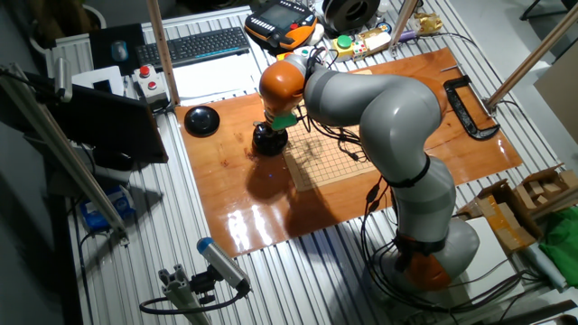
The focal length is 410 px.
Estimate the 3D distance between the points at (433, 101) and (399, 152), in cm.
12.6
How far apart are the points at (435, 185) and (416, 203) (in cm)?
5.9
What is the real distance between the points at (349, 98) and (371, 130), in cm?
14.3
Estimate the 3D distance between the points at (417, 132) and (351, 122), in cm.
19.1
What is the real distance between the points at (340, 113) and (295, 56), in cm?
28.0
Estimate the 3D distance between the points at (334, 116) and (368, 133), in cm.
14.7
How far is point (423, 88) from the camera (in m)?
0.827
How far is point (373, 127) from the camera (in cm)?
80.7
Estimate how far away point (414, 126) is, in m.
0.798
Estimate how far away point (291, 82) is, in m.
1.068
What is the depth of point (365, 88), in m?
0.918
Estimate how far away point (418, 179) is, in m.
0.854
